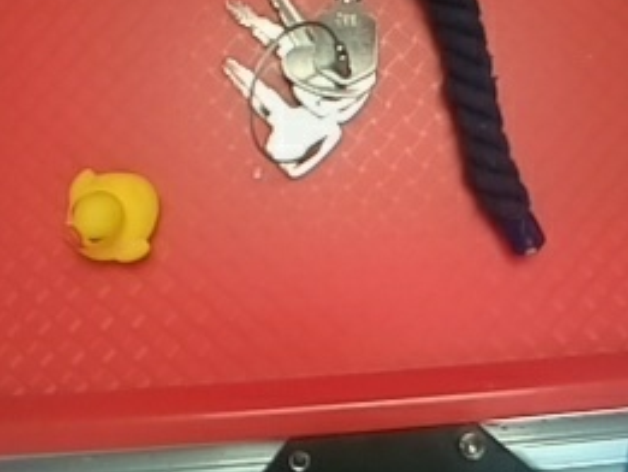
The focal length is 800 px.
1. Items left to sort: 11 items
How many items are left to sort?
11 items
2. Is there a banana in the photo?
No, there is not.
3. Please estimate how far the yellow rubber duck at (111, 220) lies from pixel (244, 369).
~6.9 cm
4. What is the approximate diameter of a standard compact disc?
A standard compact disc is approximately 12 centimetres in diameter.
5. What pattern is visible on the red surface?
The red surface has a raised crosshatched, woven-looking pattern.
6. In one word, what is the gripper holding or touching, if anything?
Nothing
